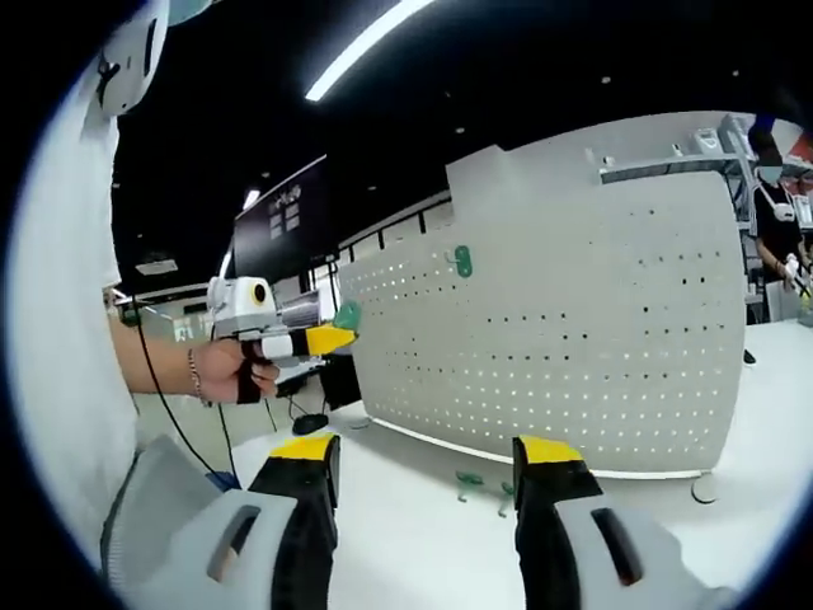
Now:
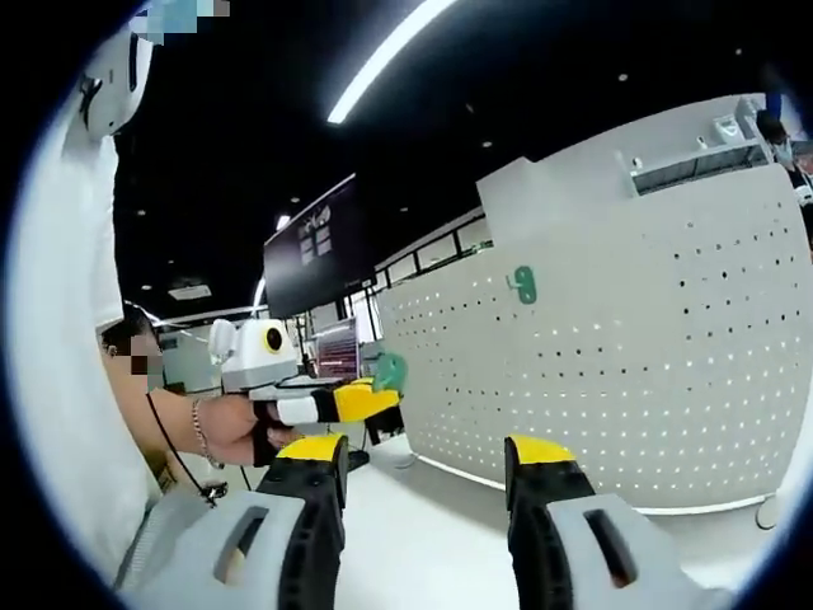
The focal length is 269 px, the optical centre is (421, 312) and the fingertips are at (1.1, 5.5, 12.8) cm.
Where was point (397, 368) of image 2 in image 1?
[354, 313]
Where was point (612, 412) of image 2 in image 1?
[556, 393]
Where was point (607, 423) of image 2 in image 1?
[551, 403]
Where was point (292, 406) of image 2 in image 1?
[273, 342]
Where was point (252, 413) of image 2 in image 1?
[240, 353]
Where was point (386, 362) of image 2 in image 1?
[346, 309]
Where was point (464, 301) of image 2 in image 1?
[414, 274]
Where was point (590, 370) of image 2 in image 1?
[536, 354]
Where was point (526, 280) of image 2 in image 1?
[464, 257]
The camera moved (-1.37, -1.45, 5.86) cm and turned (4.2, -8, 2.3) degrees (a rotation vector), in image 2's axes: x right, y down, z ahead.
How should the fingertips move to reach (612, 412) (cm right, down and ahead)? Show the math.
In image 1: (556, 393)
Lens distortion: too large to triangulate
Estimated depth: about 22.7 cm
Right of the camera: about 21.1 cm
Down from the camera: about 11.0 cm
From the fingertips = (right, down, depth) - fingertips = (21.1, 11.0, 22.7) - (1.1, 5.5, 12.8) = (20.0, 5.5, 9.9) cm
If I closed now, would that point be between the fingertips? no
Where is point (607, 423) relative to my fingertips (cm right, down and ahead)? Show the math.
In image 1: (551, 403)
Lens distortion: too large to triangulate
Estimated depth: about 23.2 cm
Right of the camera: about 21.1 cm
Down from the camera: about 12.6 cm
From the fingertips = (right, down, depth) - fingertips = (21.1, 12.6, 23.2) - (1.1, 5.5, 12.8) = (20.0, 7.1, 10.4) cm
If I closed now, would that point be between the fingertips? no
